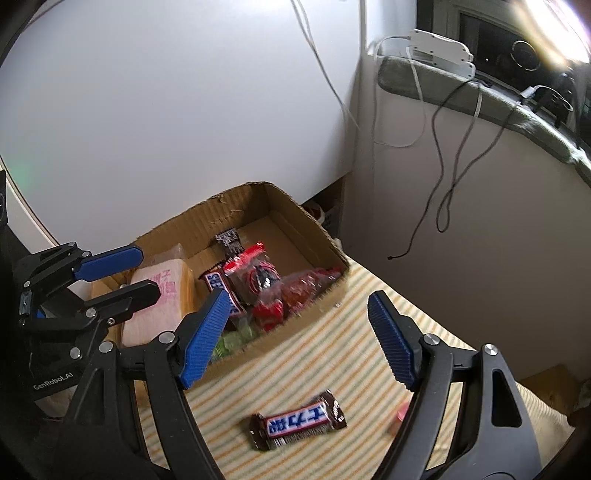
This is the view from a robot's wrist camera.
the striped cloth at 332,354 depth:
19 centimeters
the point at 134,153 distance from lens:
21 centimeters
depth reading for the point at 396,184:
50 centimeters
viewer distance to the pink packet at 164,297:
19 centimeters
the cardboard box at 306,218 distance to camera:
23 centimeters
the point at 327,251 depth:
21 centimeters
